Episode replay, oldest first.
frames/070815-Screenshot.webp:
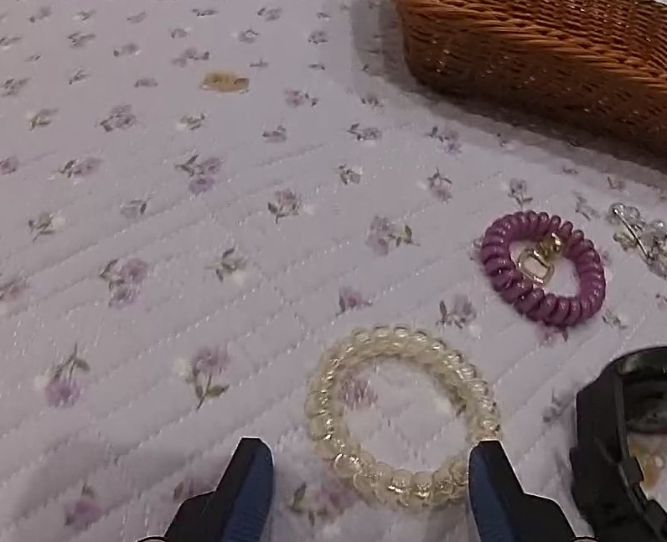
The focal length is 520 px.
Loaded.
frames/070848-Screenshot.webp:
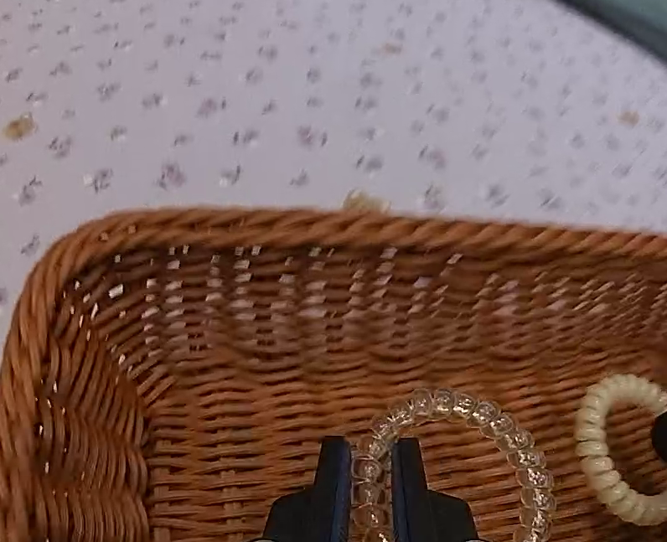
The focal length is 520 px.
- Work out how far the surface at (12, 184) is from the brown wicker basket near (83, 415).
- About 16.4 centimeters.
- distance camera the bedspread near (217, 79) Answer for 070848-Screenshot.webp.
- About 31.1 centimeters.
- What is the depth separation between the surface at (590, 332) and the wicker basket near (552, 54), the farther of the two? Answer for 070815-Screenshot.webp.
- About 4.1 centimeters.
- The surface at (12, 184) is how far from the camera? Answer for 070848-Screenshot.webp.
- About 23.1 centimeters.
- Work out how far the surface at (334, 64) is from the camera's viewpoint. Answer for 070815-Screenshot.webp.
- About 25.6 centimeters.
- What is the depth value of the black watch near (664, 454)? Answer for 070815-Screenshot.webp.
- About 14.1 centimeters.
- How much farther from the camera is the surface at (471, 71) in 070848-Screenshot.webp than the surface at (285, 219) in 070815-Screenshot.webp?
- 23.2 centimeters.
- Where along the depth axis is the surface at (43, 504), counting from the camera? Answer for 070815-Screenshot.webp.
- About 10.4 centimeters.
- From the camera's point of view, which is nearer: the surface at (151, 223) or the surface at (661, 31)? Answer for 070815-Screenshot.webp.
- The surface at (151, 223).
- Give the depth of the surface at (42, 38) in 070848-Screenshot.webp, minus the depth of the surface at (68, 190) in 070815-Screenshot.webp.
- 15.7 centimeters.
